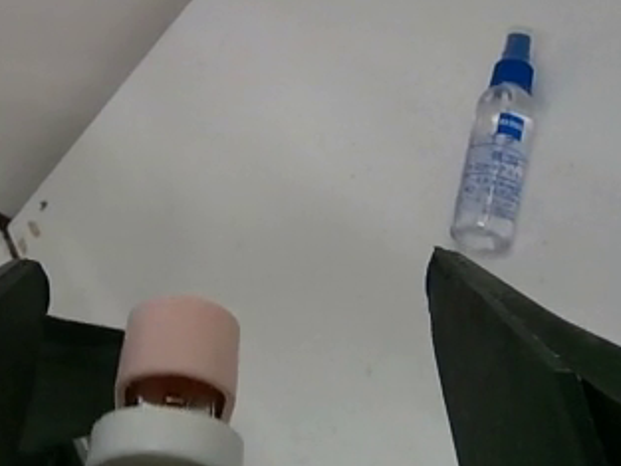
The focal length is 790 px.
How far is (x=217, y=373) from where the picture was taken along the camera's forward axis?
139 mm

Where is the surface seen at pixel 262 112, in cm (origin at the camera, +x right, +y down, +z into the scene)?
(-3.6, -9.1, 58.0)

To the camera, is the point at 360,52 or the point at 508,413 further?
the point at 360,52

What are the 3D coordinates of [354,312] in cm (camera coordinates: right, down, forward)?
(2.4, 4.4, 44.9)

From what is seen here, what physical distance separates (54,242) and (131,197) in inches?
3.70

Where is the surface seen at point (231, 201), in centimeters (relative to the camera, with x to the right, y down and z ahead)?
(-5.7, -2.3, 55.7)

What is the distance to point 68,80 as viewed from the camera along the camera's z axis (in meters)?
0.738

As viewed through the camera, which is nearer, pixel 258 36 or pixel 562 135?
pixel 562 135

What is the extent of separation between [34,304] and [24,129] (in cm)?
65.2

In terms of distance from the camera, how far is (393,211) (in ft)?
1.523

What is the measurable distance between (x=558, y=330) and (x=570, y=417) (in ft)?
0.078

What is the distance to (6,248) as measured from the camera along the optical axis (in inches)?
28.20

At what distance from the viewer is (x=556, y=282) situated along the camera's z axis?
385 mm

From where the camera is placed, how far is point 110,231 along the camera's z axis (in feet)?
2.067

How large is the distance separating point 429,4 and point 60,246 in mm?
367

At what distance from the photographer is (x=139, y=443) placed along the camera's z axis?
5.17 inches

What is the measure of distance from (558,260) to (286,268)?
0.565 ft

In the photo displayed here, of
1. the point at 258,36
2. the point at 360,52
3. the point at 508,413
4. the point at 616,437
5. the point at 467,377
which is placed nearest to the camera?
the point at 616,437

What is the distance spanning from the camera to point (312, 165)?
0.522 m

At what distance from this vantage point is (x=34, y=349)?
0.462ft

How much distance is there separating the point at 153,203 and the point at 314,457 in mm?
265

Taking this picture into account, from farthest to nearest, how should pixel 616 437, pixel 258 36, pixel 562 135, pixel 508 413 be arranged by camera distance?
pixel 258 36, pixel 562 135, pixel 508 413, pixel 616 437

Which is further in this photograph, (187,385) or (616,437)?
(187,385)
